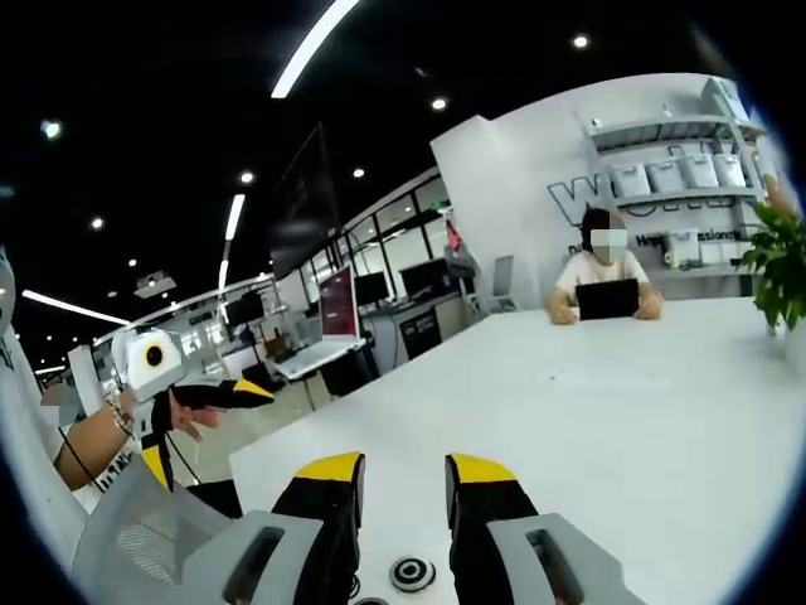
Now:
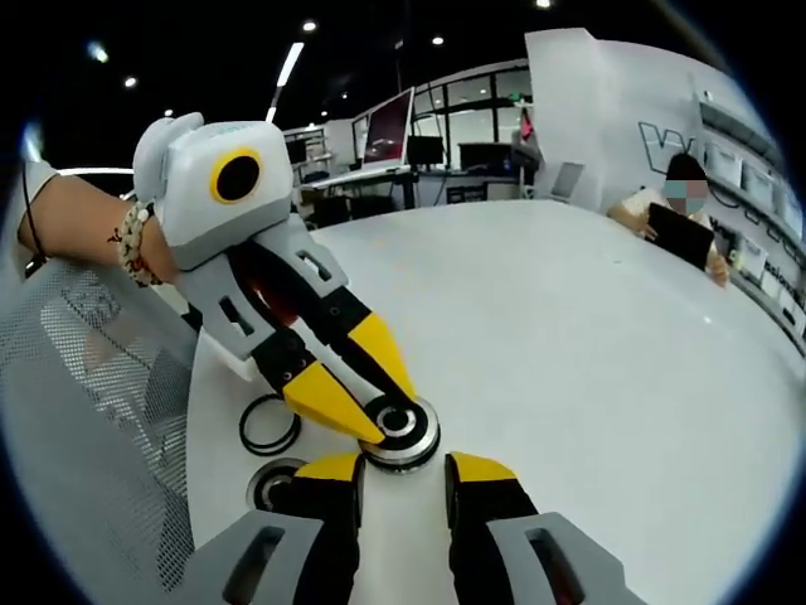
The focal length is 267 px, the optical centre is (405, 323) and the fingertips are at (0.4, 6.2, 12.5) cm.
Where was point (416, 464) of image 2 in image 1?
[423, 588]
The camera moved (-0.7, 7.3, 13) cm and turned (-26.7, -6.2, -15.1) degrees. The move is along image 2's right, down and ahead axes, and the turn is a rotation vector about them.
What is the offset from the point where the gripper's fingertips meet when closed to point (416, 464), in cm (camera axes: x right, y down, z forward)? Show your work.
Match in image 1: (423, 588)
Lens distortion: too large to triangulate
Depth: about 11.7 cm
Right of the camera: about 0.5 cm
Down from the camera: about 6.9 cm
Offset = (right, down, depth) - fingertips = (0.5, 6.9, 11.7) - (0.4, 6.2, 12.5) = (0.1, 0.7, -0.8) cm
Would closing now pinch that exact spot? yes
